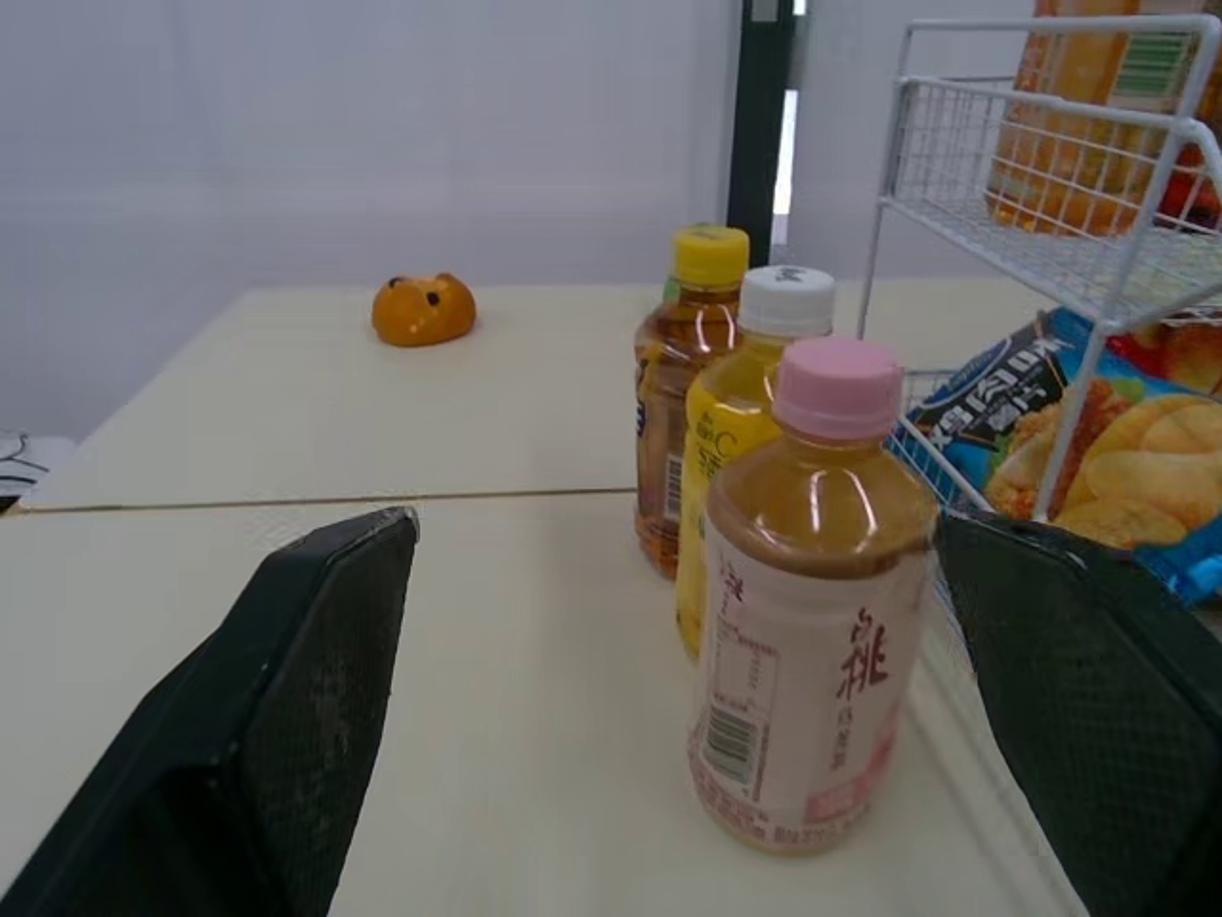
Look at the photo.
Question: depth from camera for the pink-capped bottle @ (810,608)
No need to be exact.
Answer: roughly 20 cm

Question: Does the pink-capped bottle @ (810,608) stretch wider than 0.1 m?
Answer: no

